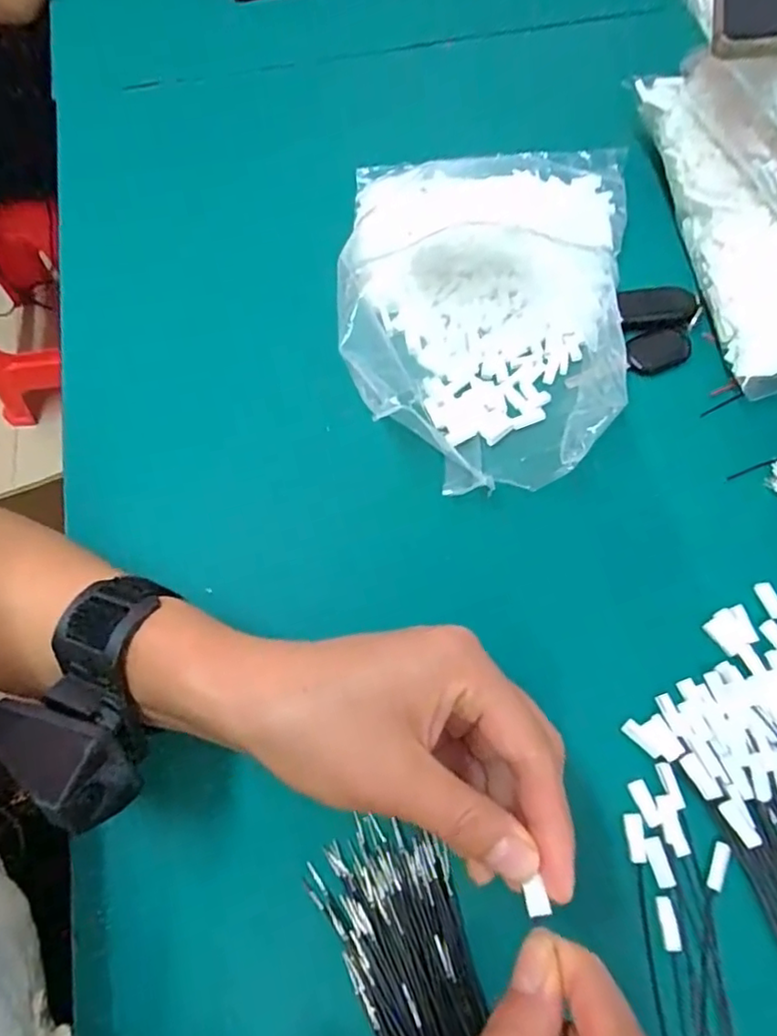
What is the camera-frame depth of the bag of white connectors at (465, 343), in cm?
37.5
